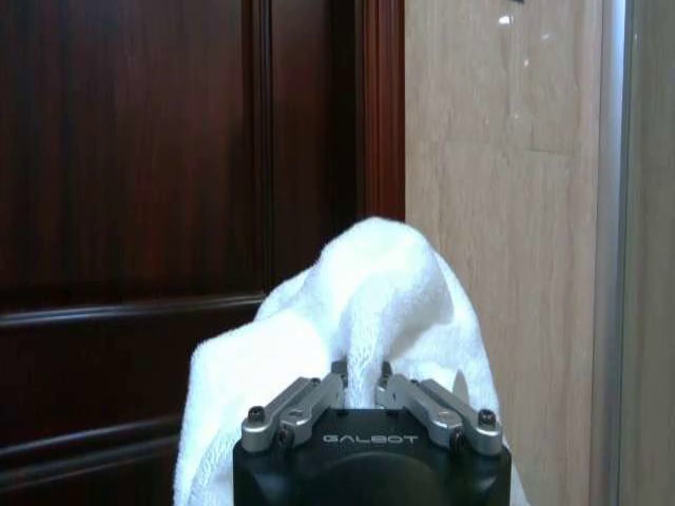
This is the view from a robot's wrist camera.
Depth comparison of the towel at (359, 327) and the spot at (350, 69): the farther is the spot at (350, 69).
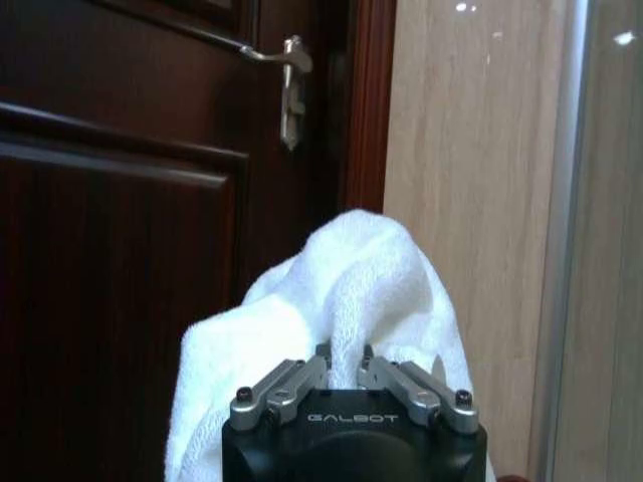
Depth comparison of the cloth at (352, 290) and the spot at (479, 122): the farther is the spot at (479, 122).
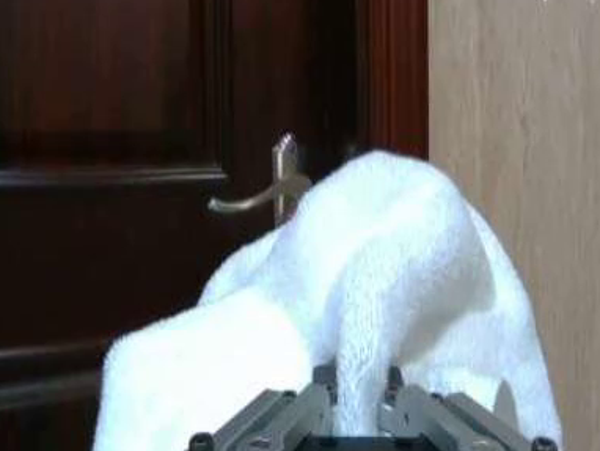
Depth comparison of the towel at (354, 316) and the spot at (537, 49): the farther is the spot at (537, 49).
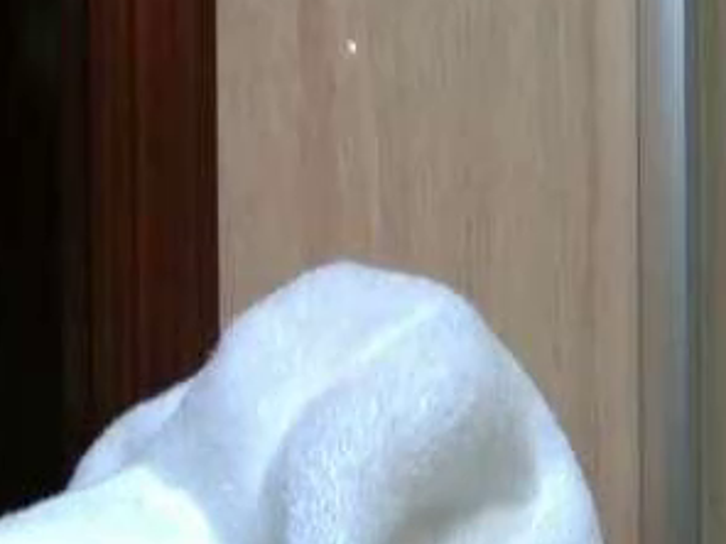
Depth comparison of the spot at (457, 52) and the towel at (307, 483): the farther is the spot at (457, 52).
